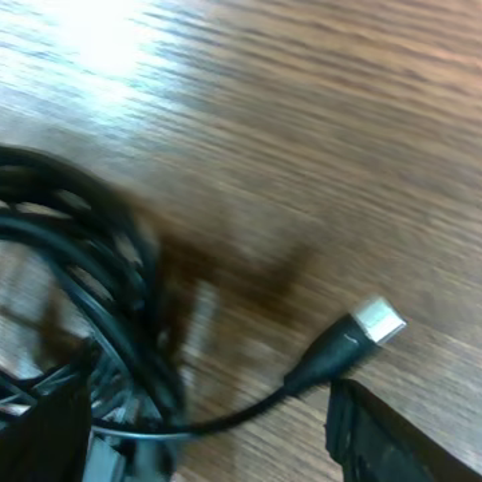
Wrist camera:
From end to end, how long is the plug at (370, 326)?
34 mm.
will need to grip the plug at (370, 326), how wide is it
11 mm.
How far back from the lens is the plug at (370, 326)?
107 mm.
